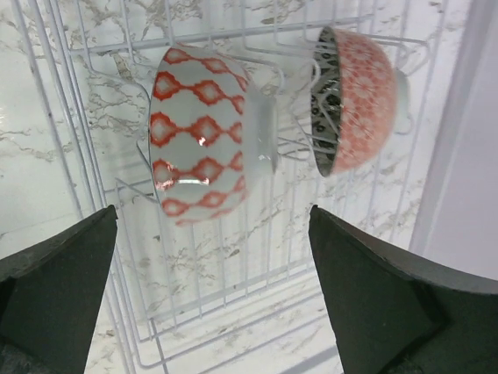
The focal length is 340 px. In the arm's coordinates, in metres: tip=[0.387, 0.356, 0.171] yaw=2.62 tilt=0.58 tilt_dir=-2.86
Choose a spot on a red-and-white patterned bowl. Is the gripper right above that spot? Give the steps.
Red-and-white patterned bowl: at (212, 122)
Spot straight below the gripper: (181, 179)
Gap right in the picture ≈ 0.019 m
Gap up in the picture ≈ 0.028 m
Picture right, in the arm's axes = (cos(yaw), sin(yaw)) = (cos(2.62), sin(2.62)) = (-0.867, 0.498)
Picture up, in the arm's axes = (-sin(yaw), cos(yaw)) = (-0.498, -0.867)
Move = gap right · picture right + gap up · picture up = 0.019 · (-0.867, 0.498) + 0.028 · (-0.498, -0.867) = (-0.030, -0.015) m
Goal = tip + move = (0.387, 0.356) + (-0.030, -0.015) = (0.357, 0.341) m
Distance to move = √((-0.030)² + (-0.015)²) = 0.034 m
Lined up (within 0.02 m)? 0.034 ≥ 0.02, so no
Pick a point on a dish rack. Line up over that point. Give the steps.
Dish rack: at (97, 21)
Spot straight below the gripper: (181, 179)
Gap right in the picture ≈ -0.015 m
Gap up in the picture ≈ 0.072 m
Picture right, in the arm's axes = (cos(yaw), sin(yaw)) = (cos(2.62), sin(2.62)) = (-0.867, 0.498)
Picture up, in the arm's axes = (-sin(yaw), cos(yaw)) = (-0.498, -0.867)
Move = gap right · picture right + gap up · picture up = -0.015 · (-0.867, 0.498) + 0.072 · (-0.498, -0.867) = (-0.023, -0.070) m
Goal = tip + move = (0.387, 0.356) + (-0.023, -0.070) = (0.364, 0.286) m
Distance to move = √((-0.023)² + (-0.070)²) = 0.074 m
Lined up before the move (within 0.02 m)? 0.074 ≥ 0.02, so no
